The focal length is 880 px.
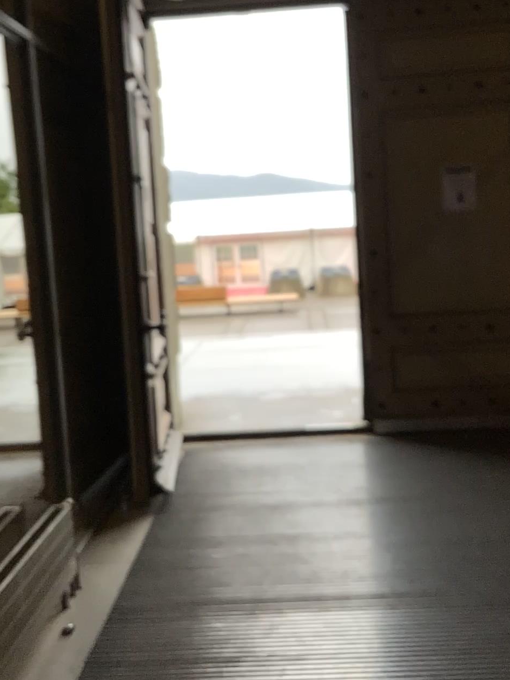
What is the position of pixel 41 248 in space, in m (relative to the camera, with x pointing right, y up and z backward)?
(-1.07, 0.46, -4.35)

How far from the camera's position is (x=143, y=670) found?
2.97m

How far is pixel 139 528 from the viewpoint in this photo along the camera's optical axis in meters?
4.30

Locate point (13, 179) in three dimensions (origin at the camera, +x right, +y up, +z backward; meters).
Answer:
(-1.27, 0.84, -4.57)

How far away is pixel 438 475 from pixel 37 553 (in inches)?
98.7

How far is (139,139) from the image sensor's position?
14.6ft

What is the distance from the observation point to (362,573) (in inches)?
143

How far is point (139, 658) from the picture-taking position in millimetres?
3053

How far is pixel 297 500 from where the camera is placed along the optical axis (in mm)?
4558

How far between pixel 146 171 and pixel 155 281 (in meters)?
0.59

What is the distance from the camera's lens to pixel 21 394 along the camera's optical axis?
464cm

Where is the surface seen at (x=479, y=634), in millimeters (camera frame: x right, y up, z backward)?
(777, -1016, -3087)

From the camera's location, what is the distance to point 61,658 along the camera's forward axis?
3.10m

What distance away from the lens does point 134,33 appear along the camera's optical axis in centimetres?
438
